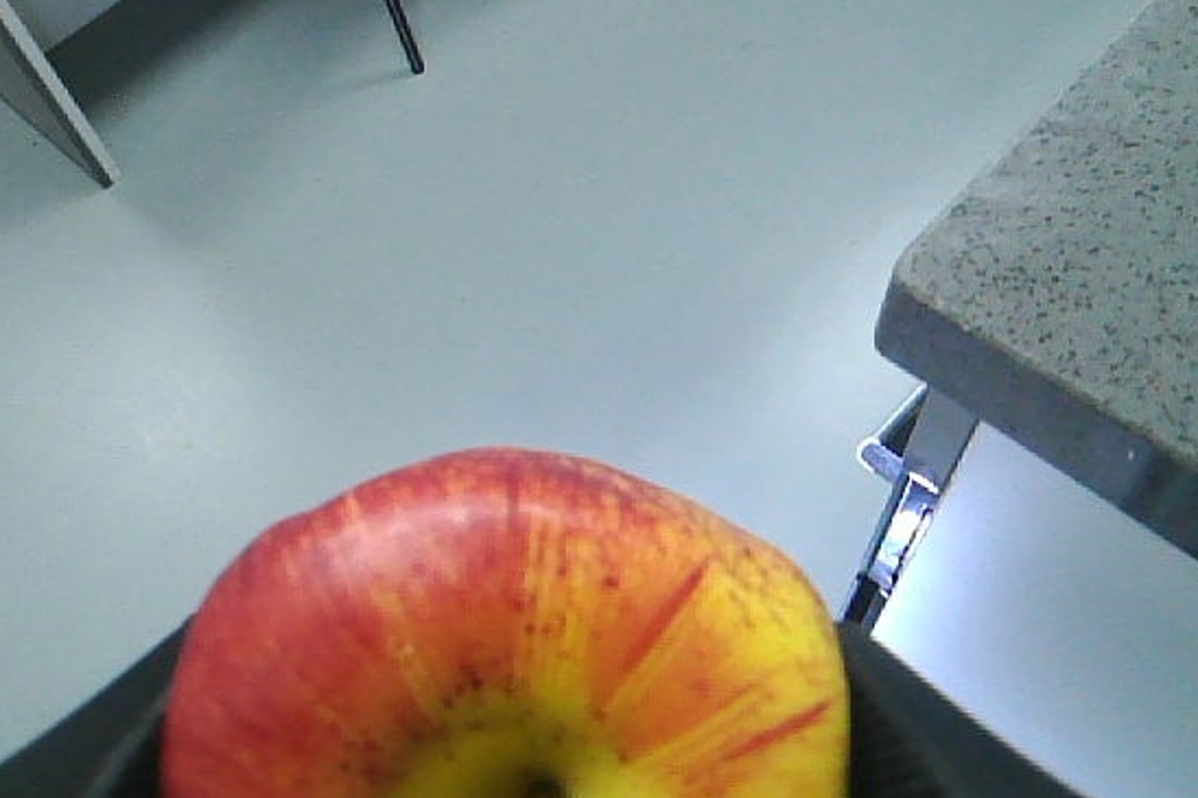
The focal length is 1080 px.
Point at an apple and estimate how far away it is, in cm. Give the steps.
Location: (503, 729)
Edge pixels: (167, 717), (847, 717)
Size in the image = 847 − 167 = 680 px
Real size ≈ 5.9 cm
Distance from the camera = focal length × real size / size in the image = 1080 × 5.9 / 680 = 9.4 cm
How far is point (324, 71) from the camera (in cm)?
166.3
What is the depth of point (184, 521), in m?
1.33
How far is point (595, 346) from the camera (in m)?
1.37
